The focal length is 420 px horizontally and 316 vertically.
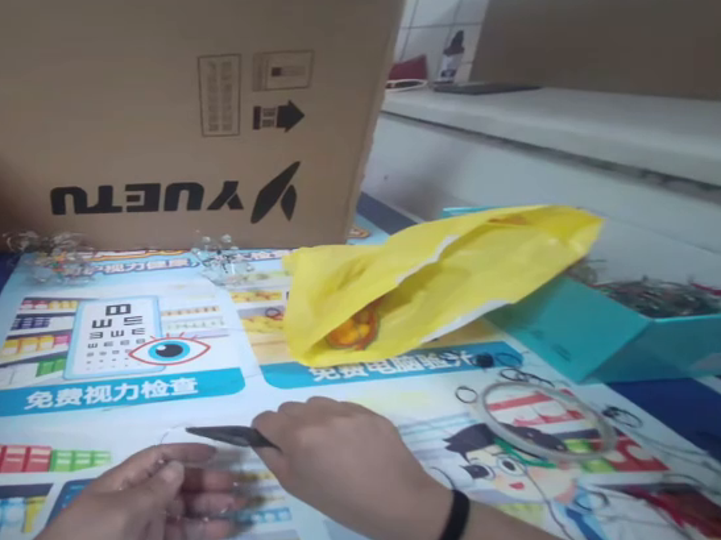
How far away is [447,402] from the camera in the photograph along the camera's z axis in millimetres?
412

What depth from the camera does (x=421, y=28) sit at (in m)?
1.121

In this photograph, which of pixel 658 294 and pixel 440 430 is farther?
pixel 658 294

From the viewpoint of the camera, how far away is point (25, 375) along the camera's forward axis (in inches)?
12.61

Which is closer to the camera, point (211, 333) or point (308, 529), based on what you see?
point (308, 529)

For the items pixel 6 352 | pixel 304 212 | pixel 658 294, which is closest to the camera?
pixel 6 352

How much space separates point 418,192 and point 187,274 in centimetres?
57.1

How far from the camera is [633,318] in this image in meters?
0.421

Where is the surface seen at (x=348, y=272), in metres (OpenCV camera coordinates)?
(-0.016, 0.004, 0.515)

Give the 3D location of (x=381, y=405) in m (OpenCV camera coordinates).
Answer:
(0.016, 0.157, 0.393)

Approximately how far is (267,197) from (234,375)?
33.6 cm

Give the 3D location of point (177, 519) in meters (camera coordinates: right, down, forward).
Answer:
(-0.107, 0.211, 0.232)

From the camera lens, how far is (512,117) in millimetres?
722

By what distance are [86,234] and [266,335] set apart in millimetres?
368

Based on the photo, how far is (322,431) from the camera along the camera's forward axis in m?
0.249

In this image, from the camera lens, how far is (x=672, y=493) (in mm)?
377

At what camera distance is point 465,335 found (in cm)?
51.8

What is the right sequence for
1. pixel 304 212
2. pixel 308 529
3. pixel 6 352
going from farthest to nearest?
1. pixel 304 212
2. pixel 6 352
3. pixel 308 529

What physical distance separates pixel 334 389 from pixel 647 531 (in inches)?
8.23

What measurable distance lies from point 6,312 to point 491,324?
56.5 cm

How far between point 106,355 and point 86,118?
1.255 ft

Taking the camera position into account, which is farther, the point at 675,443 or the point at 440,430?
the point at 675,443

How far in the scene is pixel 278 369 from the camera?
0.404 m
